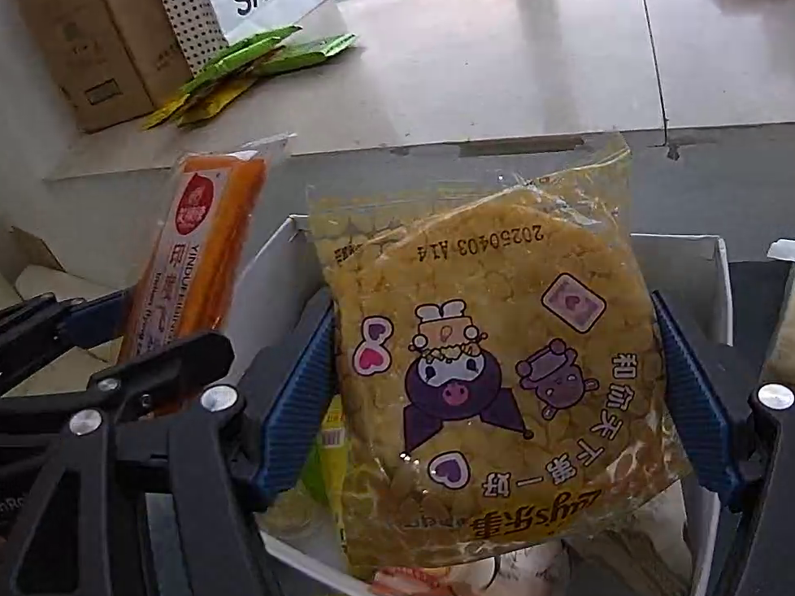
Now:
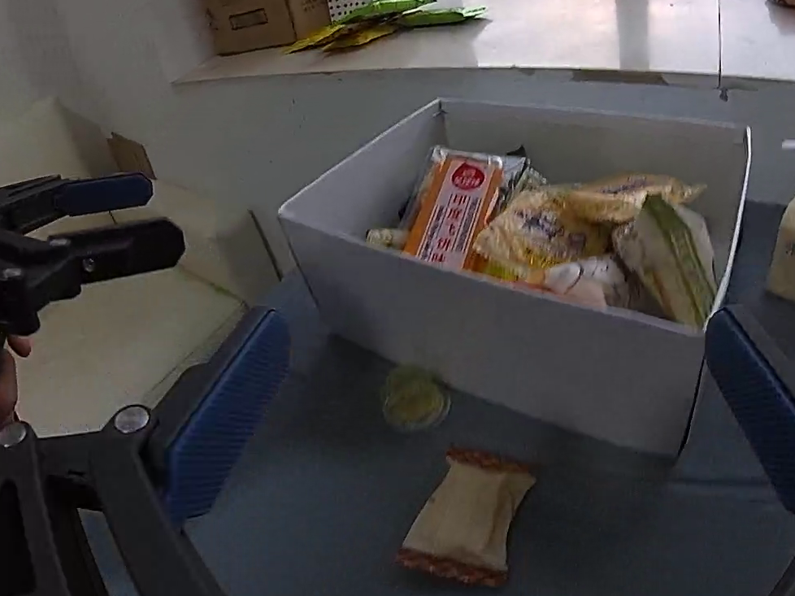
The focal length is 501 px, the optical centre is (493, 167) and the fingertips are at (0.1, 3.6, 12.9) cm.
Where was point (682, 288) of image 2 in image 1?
[639, 573]
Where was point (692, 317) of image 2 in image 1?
out of view
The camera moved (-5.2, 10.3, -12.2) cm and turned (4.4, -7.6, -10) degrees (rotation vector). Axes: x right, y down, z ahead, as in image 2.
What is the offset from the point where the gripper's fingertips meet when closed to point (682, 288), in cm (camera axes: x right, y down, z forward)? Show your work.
In image 1: (639, 573)
Lens distortion: too large to triangulate
Depth by eye ≈ 23.1 cm
Right of the camera ≈ 9.4 cm
Down from the camera ≈ 6.0 cm
From the fingertips = (right, down, depth) - fingertips = (9.4, 6.0, 23.1) - (0.1, 3.6, 12.9) = (9.3, 2.4, 10.2) cm
Is that point where the fingertips would close? no
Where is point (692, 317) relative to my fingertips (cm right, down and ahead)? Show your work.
In image 1: out of view, so can't triangulate
Depth by eye ≈ 22.7 cm
Right of the camera ≈ 9.9 cm
Down from the camera ≈ 7.4 cm
From the fingertips = (right, down, depth) - fingertips = (9.9, 7.4, 22.7) - (0.1, 3.6, 12.9) = (9.8, 3.8, 9.8) cm
Is that point where the fingertips would close? no
